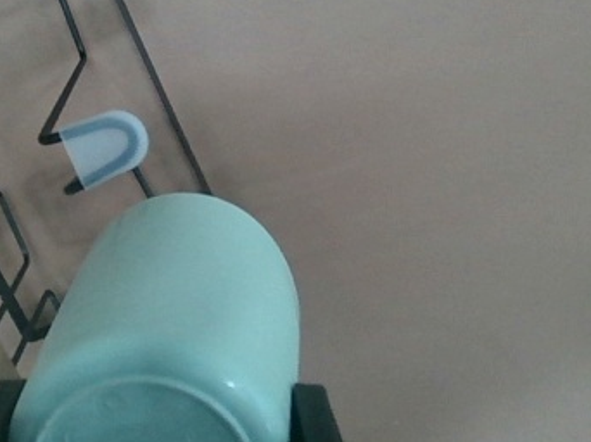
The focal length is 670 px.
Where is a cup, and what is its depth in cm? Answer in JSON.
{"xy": [147, 437], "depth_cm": 12.4}
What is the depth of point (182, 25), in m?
0.340
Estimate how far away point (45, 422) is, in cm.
12.5
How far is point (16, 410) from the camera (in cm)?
13.2
